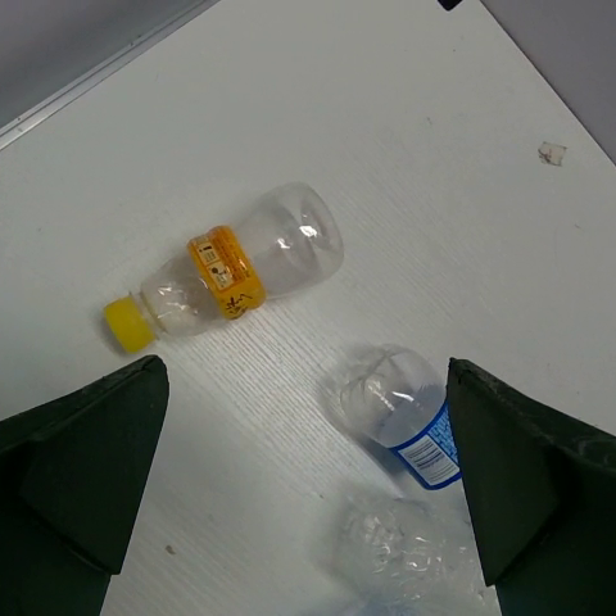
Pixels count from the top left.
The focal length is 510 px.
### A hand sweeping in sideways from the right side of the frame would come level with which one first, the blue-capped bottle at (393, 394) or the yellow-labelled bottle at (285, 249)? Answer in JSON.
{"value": "the blue-capped bottle"}

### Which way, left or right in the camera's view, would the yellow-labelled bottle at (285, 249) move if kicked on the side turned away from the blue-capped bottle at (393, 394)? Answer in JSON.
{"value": "right"}

